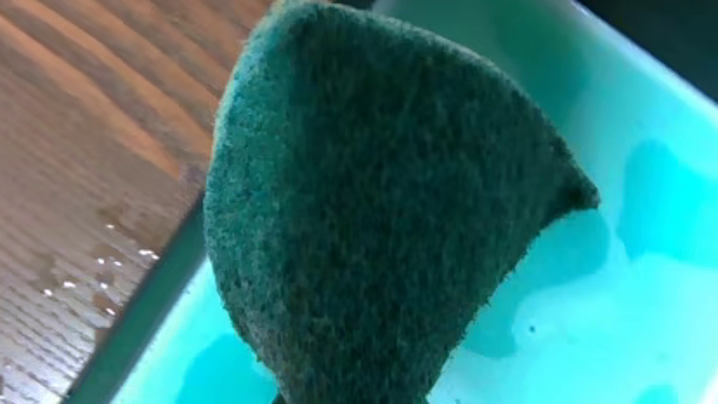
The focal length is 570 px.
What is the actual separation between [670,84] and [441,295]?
0.17 m

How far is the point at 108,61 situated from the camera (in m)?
0.17

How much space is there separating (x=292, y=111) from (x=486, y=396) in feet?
0.46

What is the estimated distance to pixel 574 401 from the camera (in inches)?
7.30

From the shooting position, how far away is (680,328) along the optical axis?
0.19 m

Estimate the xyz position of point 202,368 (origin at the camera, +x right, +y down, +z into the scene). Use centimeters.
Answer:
(-4.6, 4.9, 16.5)

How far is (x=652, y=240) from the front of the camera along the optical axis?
193 millimetres

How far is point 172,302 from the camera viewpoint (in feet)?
0.54

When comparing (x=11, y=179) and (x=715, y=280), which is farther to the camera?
(x=715, y=280)

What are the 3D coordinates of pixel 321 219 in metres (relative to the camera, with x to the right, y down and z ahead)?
(-0.005, 0.002, 0.071)

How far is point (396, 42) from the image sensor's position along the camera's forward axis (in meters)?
0.07

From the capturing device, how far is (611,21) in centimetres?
19.0

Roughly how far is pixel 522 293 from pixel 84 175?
0.14 meters

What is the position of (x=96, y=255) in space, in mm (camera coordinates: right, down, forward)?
(-79, 16, 167)

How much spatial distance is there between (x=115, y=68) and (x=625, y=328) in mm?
185

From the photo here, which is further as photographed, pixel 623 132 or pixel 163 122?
pixel 623 132

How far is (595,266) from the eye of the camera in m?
0.19

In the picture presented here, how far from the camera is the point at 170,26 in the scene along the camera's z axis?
174 mm

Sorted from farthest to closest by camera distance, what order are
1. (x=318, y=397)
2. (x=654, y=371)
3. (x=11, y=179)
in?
(x=654, y=371) → (x=11, y=179) → (x=318, y=397)

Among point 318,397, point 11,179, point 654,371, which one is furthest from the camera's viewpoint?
point 654,371

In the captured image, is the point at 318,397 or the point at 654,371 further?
the point at 654,371

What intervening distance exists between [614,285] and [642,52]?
0.263 feet
